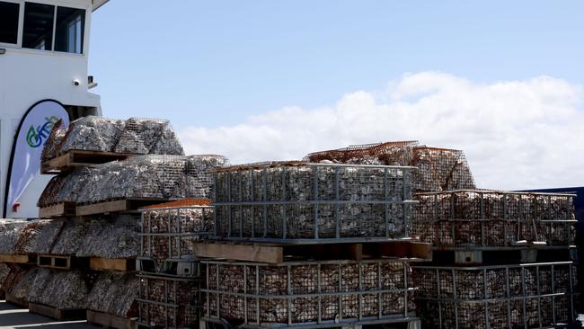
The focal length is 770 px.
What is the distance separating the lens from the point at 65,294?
40.1 feet

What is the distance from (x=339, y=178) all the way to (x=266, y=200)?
0.75 meters

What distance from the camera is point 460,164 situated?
9742 millimetres

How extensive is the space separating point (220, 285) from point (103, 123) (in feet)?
16.7

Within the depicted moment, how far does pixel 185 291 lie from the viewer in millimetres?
8828

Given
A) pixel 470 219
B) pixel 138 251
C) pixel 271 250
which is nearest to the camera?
pixel 271 250

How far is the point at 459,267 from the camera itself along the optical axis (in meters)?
8.34

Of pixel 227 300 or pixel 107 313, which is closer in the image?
pixel 227 300

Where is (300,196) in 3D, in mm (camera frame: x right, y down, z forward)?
(80, 301, 7242)

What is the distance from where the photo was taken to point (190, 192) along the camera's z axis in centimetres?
1057

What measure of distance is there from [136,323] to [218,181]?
2.53 m

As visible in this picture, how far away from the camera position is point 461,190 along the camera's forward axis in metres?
8.75

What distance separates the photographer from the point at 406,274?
791 centimetres

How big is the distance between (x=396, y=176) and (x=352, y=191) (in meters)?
0.59

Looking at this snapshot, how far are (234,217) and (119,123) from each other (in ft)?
15.5

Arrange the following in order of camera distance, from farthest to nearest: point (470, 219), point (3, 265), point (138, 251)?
point (3, 265), point (138, 251), point (470, 219)

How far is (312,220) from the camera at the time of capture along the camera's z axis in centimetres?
722

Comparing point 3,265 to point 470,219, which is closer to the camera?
point 470,219

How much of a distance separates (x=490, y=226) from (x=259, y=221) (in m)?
2.65

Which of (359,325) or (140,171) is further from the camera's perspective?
(140,171)

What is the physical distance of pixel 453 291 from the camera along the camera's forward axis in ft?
27.6

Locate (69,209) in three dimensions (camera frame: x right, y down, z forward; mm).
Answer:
(-3637, 742, 12562)

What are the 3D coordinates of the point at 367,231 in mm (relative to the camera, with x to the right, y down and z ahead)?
(743, 655, 7512)
